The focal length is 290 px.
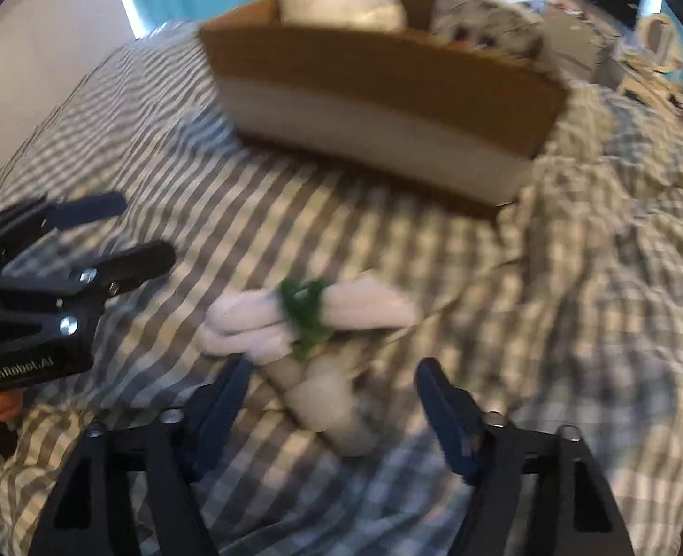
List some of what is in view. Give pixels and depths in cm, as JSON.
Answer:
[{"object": "box", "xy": [381, 86], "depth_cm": 11.9}]

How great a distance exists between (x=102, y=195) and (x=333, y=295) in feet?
0.524

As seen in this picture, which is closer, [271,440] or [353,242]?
[271,440]

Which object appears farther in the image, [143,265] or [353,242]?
[353,242]

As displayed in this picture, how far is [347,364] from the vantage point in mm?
140

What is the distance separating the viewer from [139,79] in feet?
0.867

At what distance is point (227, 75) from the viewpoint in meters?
0.144

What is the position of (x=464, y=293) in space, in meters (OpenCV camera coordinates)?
(0.068, 0.008, 0.149)

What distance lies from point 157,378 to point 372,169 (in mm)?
177

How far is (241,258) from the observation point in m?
0.161

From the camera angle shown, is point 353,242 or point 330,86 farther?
point 353,242

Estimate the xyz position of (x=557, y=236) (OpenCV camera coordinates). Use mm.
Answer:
(134, -26, 142)

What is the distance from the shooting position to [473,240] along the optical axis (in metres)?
0.161

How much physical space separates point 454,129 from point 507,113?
0.030 metres

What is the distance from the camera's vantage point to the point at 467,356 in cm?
13.9

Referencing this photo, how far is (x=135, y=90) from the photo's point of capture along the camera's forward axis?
0.845 feet

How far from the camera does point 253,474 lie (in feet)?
0.361
